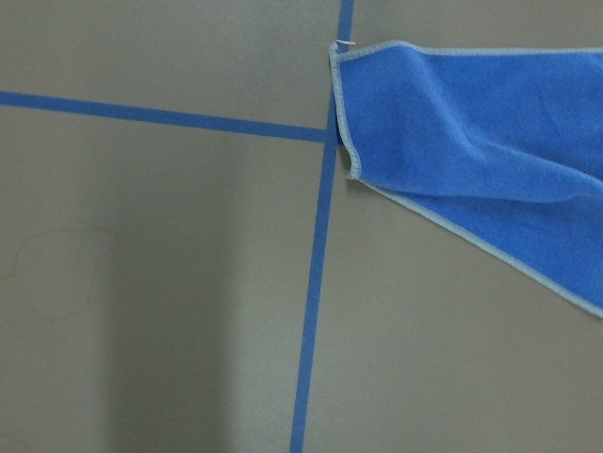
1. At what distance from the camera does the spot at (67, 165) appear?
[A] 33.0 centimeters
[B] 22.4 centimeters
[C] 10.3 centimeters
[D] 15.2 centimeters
A
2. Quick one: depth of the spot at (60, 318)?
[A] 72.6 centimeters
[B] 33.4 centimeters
B
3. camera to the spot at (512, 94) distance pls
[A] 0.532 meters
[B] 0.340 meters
B
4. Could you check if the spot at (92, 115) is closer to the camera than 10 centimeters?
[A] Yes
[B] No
B
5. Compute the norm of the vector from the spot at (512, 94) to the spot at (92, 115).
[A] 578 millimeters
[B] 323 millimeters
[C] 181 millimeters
B
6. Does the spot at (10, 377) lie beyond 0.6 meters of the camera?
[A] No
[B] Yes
A
